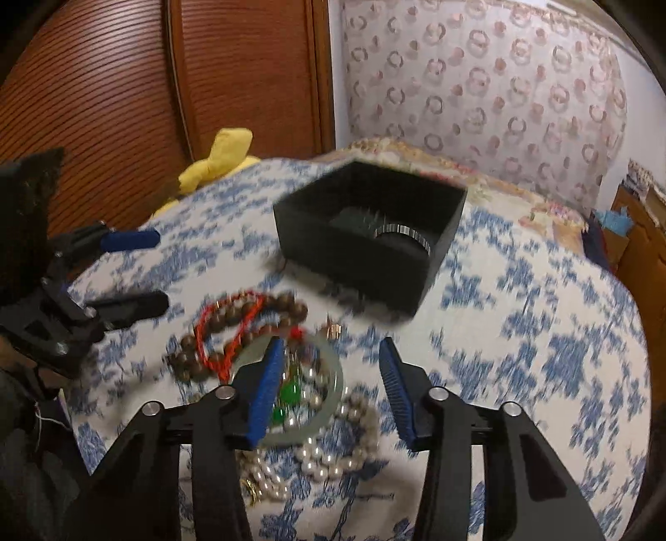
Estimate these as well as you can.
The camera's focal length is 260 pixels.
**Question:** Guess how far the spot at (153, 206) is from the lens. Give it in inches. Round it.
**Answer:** Approx. 28 in

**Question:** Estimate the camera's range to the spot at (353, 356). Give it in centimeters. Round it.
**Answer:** Approx. 16 cm

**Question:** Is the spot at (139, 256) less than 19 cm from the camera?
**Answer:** No

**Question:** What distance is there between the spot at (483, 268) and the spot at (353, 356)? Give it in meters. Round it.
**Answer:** Approx. 0.15 m

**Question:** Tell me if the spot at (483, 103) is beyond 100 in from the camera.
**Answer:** No

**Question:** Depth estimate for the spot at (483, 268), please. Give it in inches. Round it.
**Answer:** Approx. 8 in

